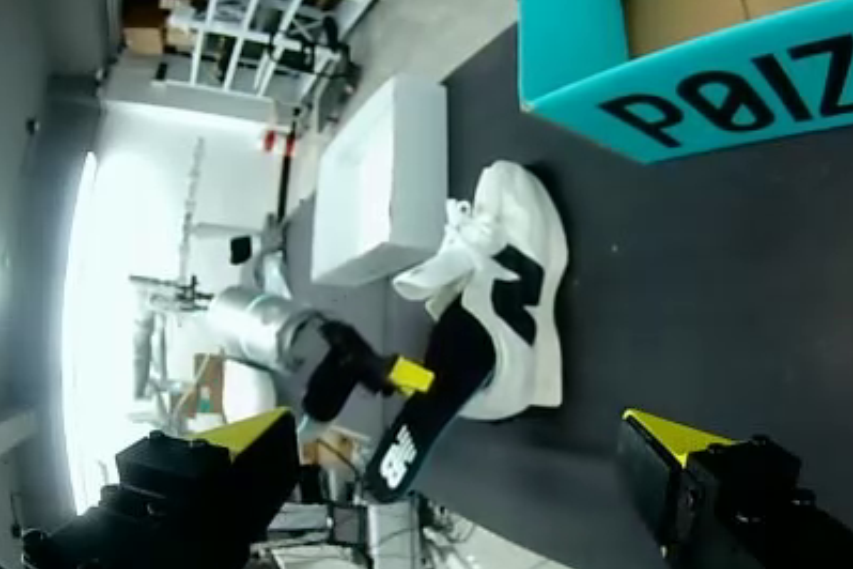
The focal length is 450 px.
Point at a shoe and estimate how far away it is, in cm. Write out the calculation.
Location: (497, 266)
Endpoints: (452, 202), (557, 405)
Size in pixels = √((557 - 452)² + (405 - 202)²) = 229 px
Real size ≈ 25.3 cm
Distance from the camera = focal length × real size / size in pixels = 450 × 25.3 / 229 = 49.7 cm
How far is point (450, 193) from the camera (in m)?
0.689
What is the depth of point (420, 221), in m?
0.656
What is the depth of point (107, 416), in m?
3.318
